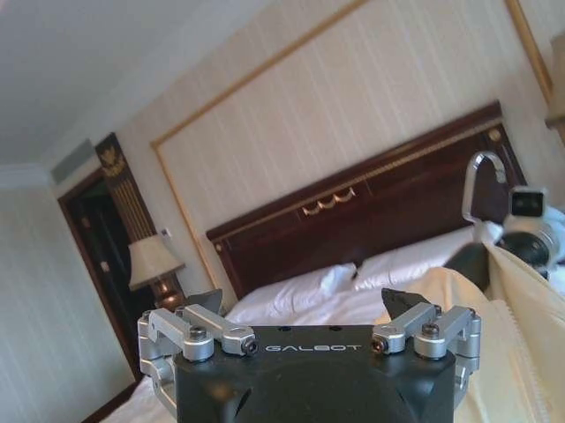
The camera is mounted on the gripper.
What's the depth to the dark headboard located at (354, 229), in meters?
That's 2.044 m.
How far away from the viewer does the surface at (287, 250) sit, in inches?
Estimated at 89.8 in.
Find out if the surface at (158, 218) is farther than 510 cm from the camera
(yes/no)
No.
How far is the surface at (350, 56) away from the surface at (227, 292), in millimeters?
approx 1810 mm
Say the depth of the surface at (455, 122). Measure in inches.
66.3 in, roughly.
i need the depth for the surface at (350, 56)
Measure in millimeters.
It's roughly 1899 mm from the lens.
